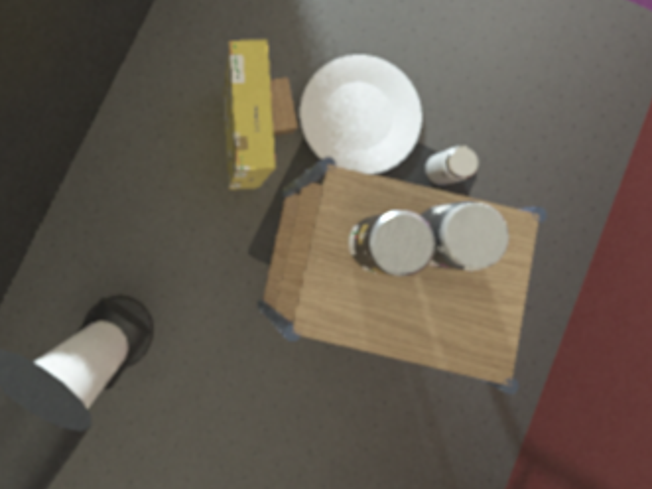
Can you tell if the jar located at (465,235) is more than 0.42 metres away from the camera? yes
Between the spot at pixel (440,164) and the box located at (249,115), which is at greater depth? the spot at pixel (440,164)
Which object lies further away from the lens, the plate located at (361,113) or the spot at pixel (361,294)? the plate located at (361,113)
Let me check the distance from the spot at pixel (276,263) to the plate located at (361,113). approx. 0.35 metres
